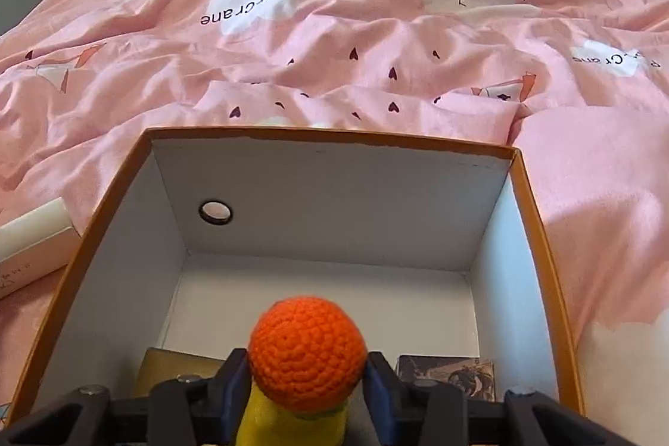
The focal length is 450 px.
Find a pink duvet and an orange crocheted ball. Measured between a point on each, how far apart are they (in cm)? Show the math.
Pink duvet: at (202, 12), depth ~ 56.8 cm
Orange crocheted ball: at (308, 350), depth ~ 12.6 cm
Offset across the image ~ 41.1 cm
Depth offset = 56.8 - 12.6 = 44.2 cm
Total distance = sqrt(offset across the image**2 + depth offset**2) = sqrt(41.1**2 + 44.2**2) = 60.4 cm
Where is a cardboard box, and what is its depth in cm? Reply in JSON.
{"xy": [423, 234], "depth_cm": 28.7}
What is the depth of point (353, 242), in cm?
30.2
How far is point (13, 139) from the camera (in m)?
0.378
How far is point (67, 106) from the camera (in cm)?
40.8
